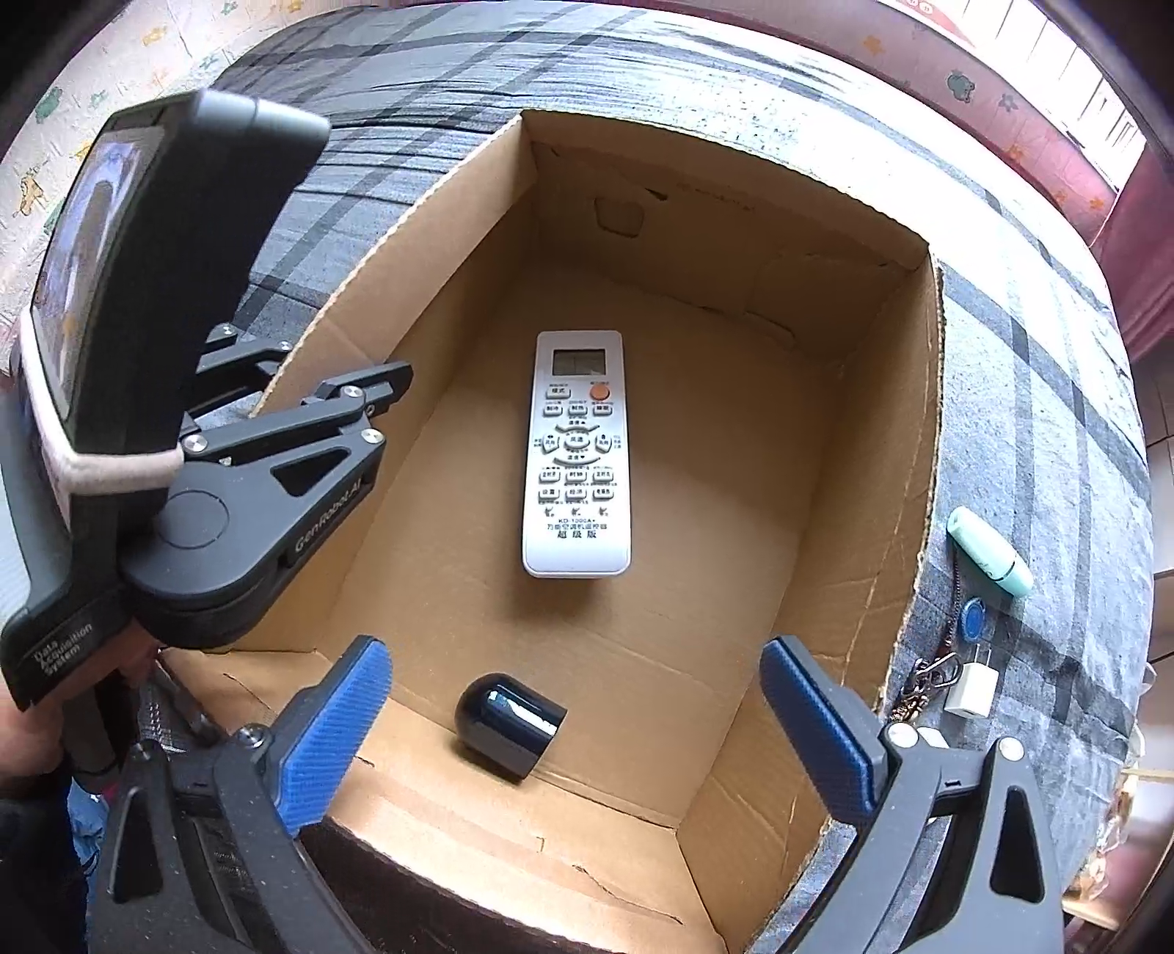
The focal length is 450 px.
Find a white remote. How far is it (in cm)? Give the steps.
Location: (577, 511)
Opposite edges: (528, 454), (626, 454)
Apparent size = 626 - 528 = 98 px
True size ≈ 4.5 cm
Depth = focal length · true size / apparent size = 450 · 4.5 / 98 = 20.7 cm
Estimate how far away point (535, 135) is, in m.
0.17
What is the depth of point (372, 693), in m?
0.10
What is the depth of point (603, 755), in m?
0.19
